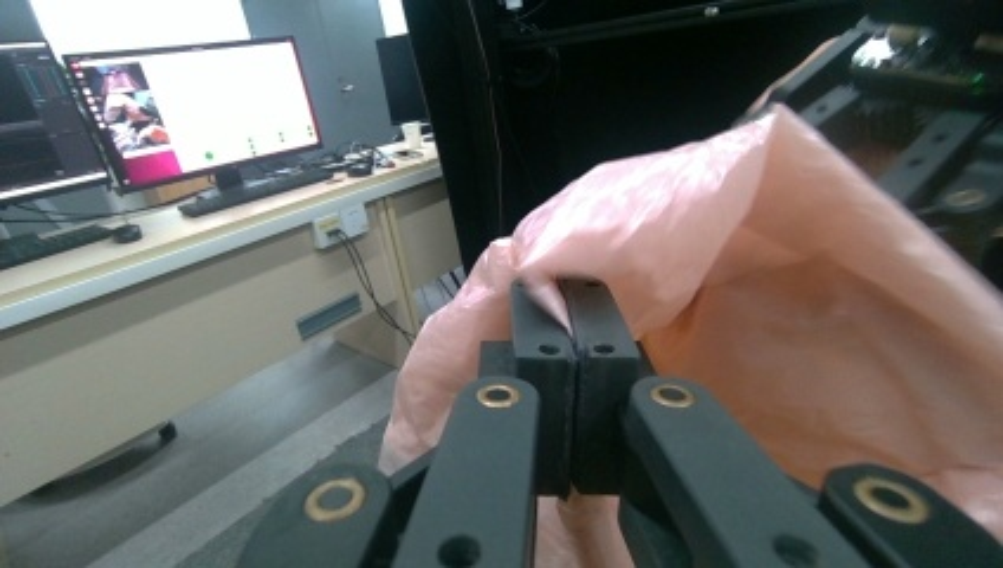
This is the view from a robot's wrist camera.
width across the monitor at 199,110:
1.2ft.
est. distance the wall socket at 348,221 to the keyboard at 27,247:
2.5ft.
farther item, the keyboard at 27,247 vs the monitor at 199,110:
The monitor.
